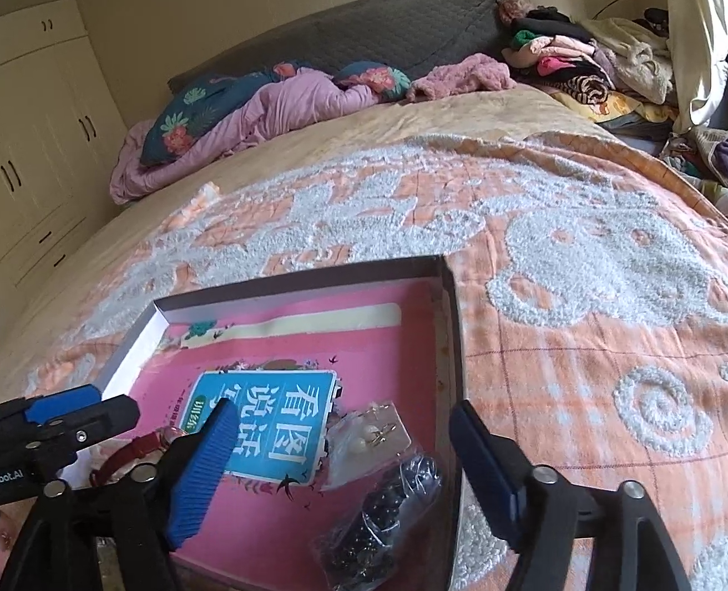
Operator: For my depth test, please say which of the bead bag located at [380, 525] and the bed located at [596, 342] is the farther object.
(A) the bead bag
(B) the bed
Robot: (B)
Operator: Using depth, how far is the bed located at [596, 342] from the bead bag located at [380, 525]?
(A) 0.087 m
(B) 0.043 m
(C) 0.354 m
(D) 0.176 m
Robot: (D)
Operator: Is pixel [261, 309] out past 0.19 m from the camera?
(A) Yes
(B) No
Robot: (A)
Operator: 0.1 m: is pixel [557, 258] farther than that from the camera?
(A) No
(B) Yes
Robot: (B)
